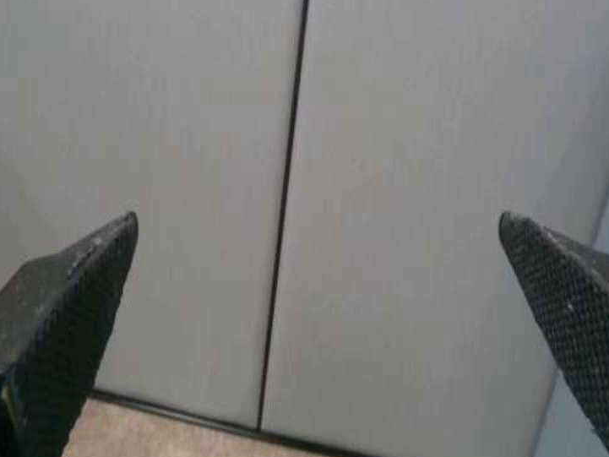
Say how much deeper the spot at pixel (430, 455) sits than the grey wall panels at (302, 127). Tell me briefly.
That's about 97 millimeters.
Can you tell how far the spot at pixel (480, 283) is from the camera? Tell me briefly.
Roughly 523 millimeters from the viewpoint.
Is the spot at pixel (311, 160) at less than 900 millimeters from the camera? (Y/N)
Y
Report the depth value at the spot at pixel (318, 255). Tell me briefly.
It's 540 millimeters away.
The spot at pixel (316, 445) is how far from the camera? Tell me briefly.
Roughly 627 millimeters from the viewpoint.
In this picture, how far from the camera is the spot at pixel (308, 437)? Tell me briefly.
It's roughly 622 millimeters from the lens.
